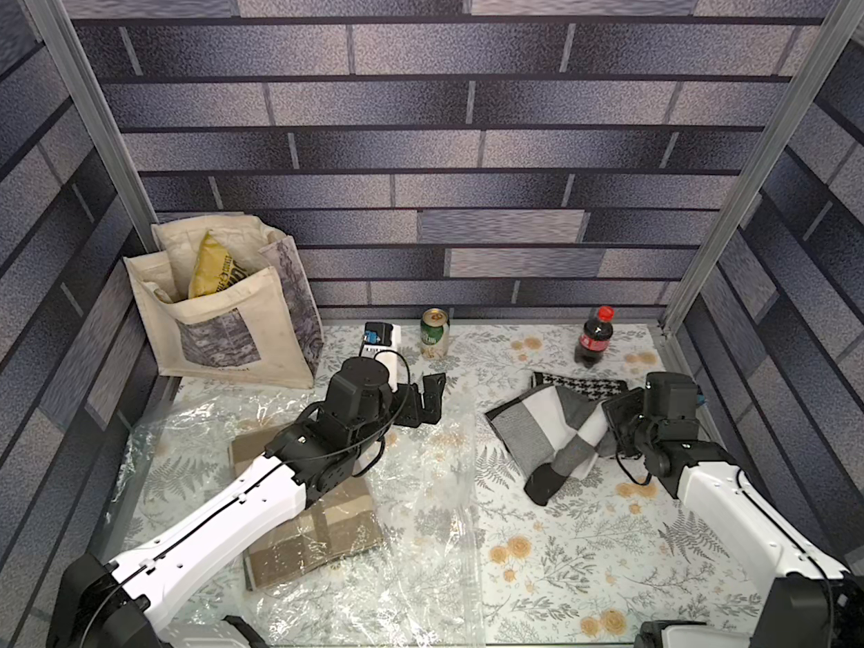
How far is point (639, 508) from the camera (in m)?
0.930
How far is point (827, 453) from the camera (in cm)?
80.3
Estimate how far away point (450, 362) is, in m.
1.159
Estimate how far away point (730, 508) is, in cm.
53.2
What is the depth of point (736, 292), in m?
1.031
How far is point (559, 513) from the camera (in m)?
0.927
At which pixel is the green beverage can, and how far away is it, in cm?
(435, 323), 108.6 cm
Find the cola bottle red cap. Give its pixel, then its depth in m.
(597, 335), 1.068 m
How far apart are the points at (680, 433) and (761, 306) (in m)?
0.474
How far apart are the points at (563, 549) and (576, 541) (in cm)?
3.0
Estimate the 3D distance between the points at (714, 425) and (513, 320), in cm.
50.5
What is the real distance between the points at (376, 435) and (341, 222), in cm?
59.8
